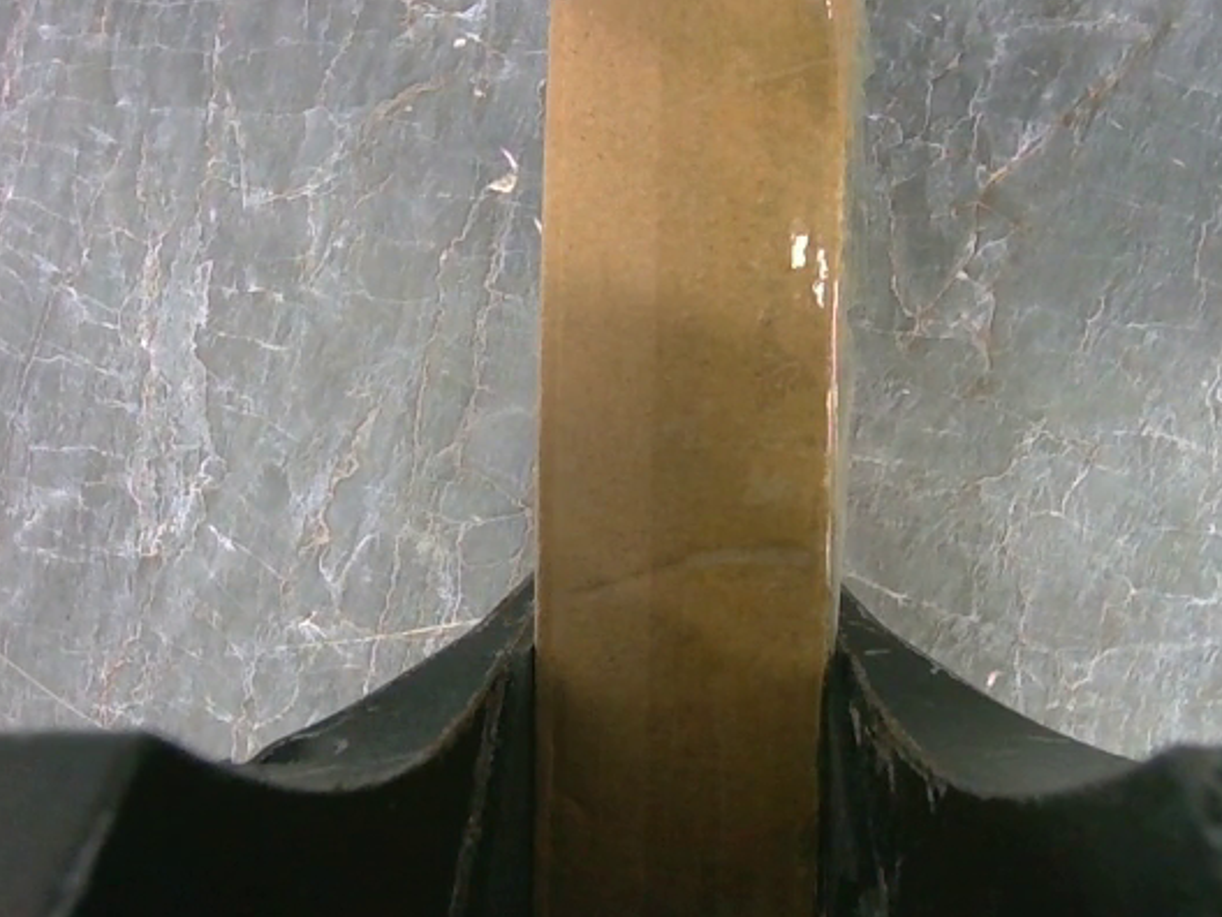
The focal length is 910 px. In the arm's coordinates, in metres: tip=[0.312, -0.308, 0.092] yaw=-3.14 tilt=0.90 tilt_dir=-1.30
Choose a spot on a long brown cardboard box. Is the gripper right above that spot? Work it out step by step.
Long brown cardboard box: pixel (704, 75)
Spot straight below the gripper: (789, 535)
Error right in the picture ≈ 0.020 m, after correcting for the viewing angle (in raw pixels, the point is left of the landing spot)
Error up in the picture ≈ 0.060 m
Picture right, in the arm's axes = (cos(yaw), sin(yaw)) = (cos(-3.14), sin(-3.14)) = (-1.000, -0.002)
Picture up, in the arm's axes = (-sin(yaw), cos(yaw)) = (0.002, -1.000)
Move = error right × picture right + error up × picture up = 0.020 × (-1.000, -0.002) + 0.060 × (0.002, -1.000) = (-0.020, -0.060) m
Goal = tip + move = (0.312, -0.308) + (-0.020, -0.060) = (0.292, -0.368) m
Distance to move = √((-0.020)² + (-0.060)²) = 0.063 m
Lined up (within 0.02 m)? 0.063 ≥ 0.02, so no
